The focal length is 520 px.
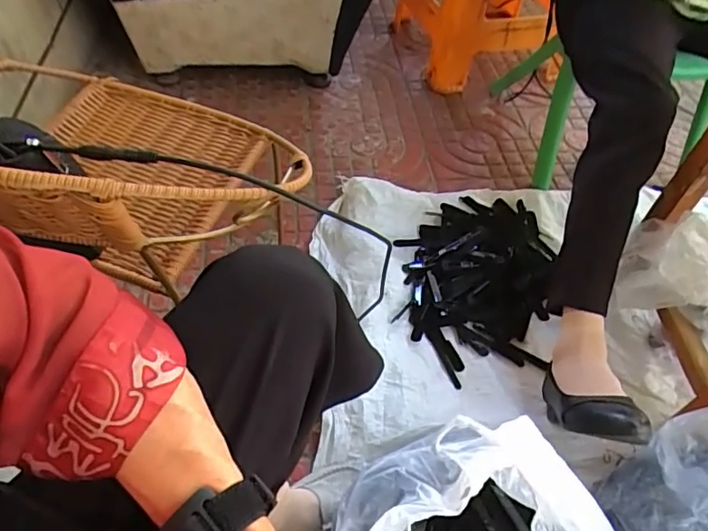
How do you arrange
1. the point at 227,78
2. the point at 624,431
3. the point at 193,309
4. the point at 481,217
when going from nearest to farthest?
1. the point at 193,309
2. the point at 624,431
3. the point at 481,217
4. the point at 227,78

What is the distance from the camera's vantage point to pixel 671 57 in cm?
85.8

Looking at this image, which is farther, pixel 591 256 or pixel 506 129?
pixel 506 129

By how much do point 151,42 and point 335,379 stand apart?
91.4cm

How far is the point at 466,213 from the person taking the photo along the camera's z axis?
3.153 ft

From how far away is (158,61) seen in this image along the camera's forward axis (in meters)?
1.127

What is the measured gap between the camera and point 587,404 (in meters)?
0.596

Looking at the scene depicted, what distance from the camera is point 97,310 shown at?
283 millimetres

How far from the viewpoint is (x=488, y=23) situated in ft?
3.808

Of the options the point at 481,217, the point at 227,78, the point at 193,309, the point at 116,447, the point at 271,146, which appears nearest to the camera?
the point at 116,447

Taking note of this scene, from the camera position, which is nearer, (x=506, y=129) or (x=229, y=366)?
(x=229, y=366)

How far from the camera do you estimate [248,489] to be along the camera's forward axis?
0.279m

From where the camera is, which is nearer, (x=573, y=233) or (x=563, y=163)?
(x=573, y=233)

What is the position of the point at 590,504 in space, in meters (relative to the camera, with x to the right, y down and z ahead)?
(0.238, 0.241, 0.528)

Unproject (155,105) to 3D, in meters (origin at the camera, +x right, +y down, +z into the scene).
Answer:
(-0.271, -0.219, 0.718)

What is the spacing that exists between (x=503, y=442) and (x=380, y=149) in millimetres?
739

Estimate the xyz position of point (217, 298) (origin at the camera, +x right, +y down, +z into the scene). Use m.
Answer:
(-0.091, 0.022, 0.349)

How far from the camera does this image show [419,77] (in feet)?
4.045

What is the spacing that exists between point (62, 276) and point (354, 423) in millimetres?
512

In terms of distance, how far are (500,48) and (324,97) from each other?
1.376 feet

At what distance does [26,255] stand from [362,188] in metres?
0.711

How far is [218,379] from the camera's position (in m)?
0.356

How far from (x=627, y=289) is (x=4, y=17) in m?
1.051
